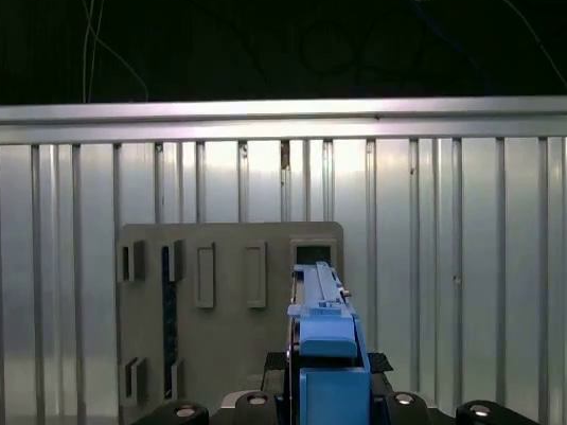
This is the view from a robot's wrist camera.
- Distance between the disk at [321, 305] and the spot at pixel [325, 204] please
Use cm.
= 23.7
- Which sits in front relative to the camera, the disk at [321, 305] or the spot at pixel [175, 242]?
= disk at [321, 305]
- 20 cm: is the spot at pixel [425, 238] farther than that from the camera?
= Yes.
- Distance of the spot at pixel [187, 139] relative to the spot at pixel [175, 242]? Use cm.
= 9.9
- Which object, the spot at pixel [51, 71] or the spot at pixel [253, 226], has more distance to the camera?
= spot at pixel [51, 71]
